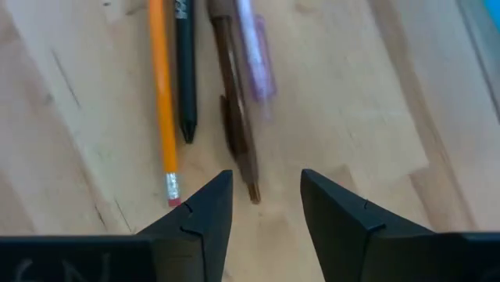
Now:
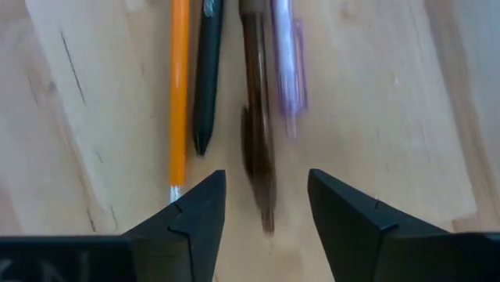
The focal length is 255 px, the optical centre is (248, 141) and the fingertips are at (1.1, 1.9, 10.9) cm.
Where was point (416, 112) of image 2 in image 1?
[369, 87]
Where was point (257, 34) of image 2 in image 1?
[226, 35]
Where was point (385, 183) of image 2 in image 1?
[351, 153]
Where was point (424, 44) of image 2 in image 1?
[370, 28]
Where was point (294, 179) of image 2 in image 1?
[272, 154]
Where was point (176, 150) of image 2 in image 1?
[167, 141]
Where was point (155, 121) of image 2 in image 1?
[145, 117]
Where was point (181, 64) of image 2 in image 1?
[162, 66]
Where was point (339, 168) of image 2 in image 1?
[309, 141]
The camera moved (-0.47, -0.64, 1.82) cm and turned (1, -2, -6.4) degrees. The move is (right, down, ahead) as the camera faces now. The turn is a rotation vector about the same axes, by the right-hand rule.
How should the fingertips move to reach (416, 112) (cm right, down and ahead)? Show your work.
In image 1: (369, 87)
Lens distortion: small
Corrected for the turn = (369, 87) rotated by (-1, 2, 6.4) degrees = (385, 105)
Disparity in x = 385 - 416 = -31 px
Pixels from centre = 385 - 248 = 137 px
Depth = (focal length · move right - pixels from centre · move ahead) / disparity = (255 · (-0.47) - 137 · 1.82) / (-31) = (-119.85 - 249.34) / (-31) = -369.19 / (-31) = 11.9 cm
Right of the camera = (x - centre x) · depth / focal length = (416 - 248) · 11.9 / 255 = 7.8 cm
Down from the camera = (y - centre y) · depth / focal length = (112 - 141) · 11.9 / 255 = -1.4 cm
Offset = (right, down, depth) - fingertips = (7.8, -1.4, 11.9) - (1.1, 1.9, 10.9) = (6.7, -3.3, 1.0) cm
Between the fingers? no
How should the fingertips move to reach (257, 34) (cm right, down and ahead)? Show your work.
In image 1: (226, 35)
Lens distortion: small
Corrected for the turn = (226, 35) rotated by (-1, 2, 6.4) degrees = (247, 39)
Disparity in x = 247 - 257 = -10 px
Pixels from centre = 247 - 248 = -1 px
Depth = (focal length · move right - pixels from centre · move ahead) / disparity = (255 · (-0.47) - (-1) · 1.82) / (-10) = (-119.85 - (-1.82)) / (-10) = -118.03 / (-10) = 11.8 cm
Right of the camera = (x - centre x) · depth / focal length = (257 - 248) · 11.8 / 255 = 0.4 cm
Down from the camera = (y - centre y) · depth / focal length = (34 - 141) · 11.8 / 255 = -5.0 cm
Offset = (right, down, depth) - fingertips = (0.4, -5.0, 11.8) - (1.1, 1.9, 10.9) = (-0.7, -6.9, 0.9) cm
Between the fingers? no
